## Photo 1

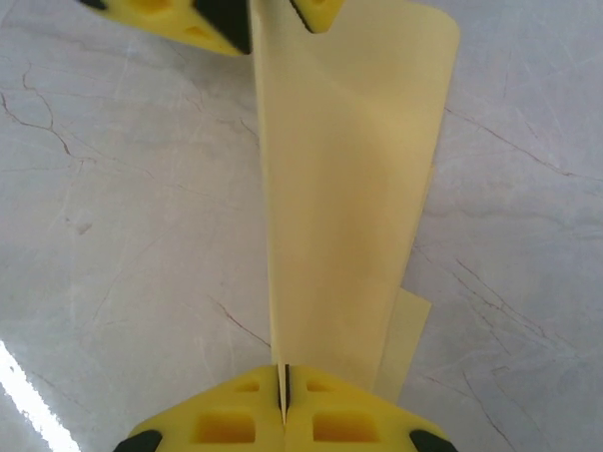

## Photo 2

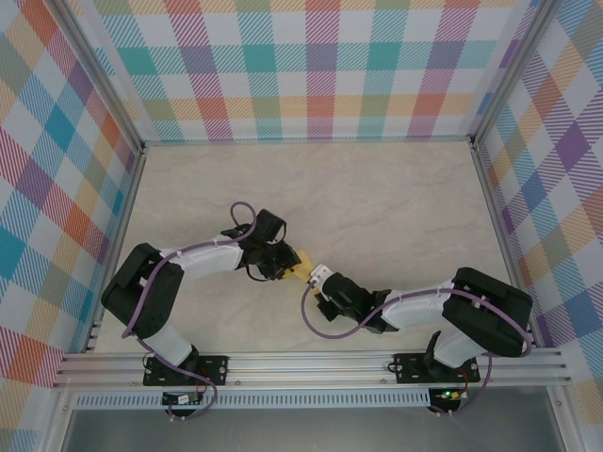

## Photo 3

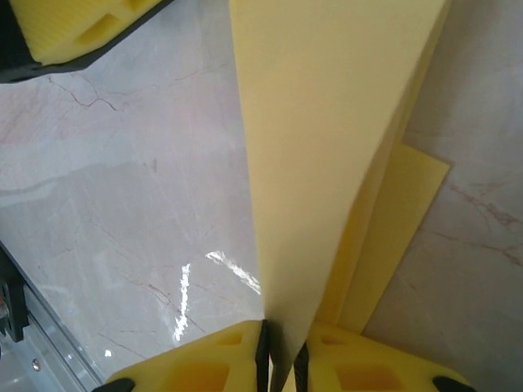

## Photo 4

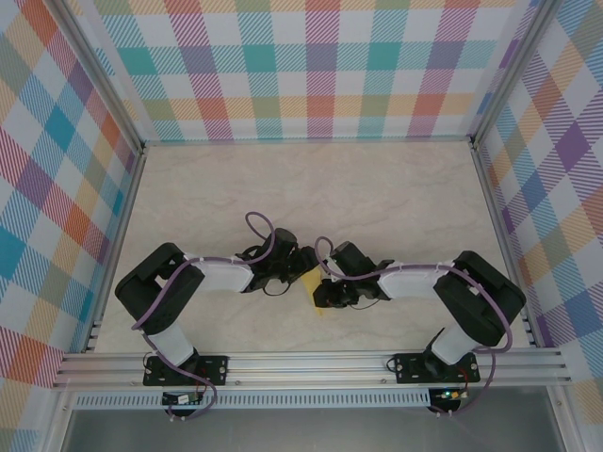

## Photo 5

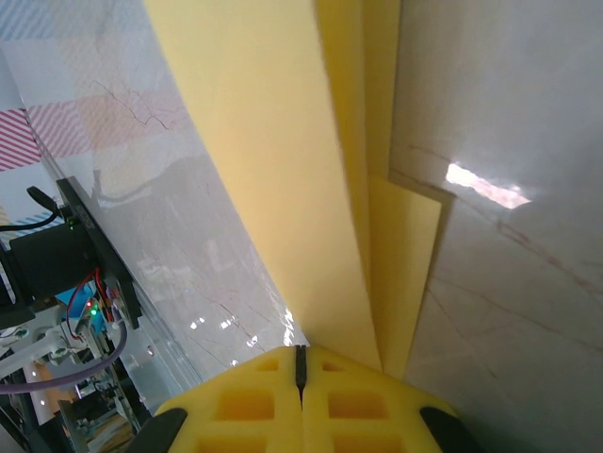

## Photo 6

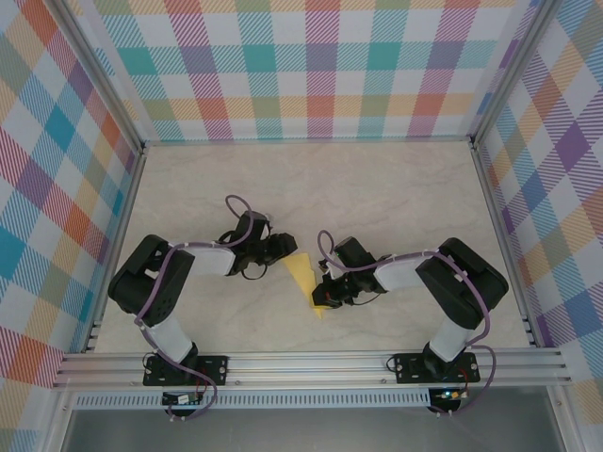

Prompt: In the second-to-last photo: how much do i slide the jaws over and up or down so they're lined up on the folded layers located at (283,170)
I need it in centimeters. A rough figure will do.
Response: left: 0 cm; up: 5 cm

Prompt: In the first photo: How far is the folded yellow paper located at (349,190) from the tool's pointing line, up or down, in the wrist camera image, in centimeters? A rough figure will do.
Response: up: 3 cm

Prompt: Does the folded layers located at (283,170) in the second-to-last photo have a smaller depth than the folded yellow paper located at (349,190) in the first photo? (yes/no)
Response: yes

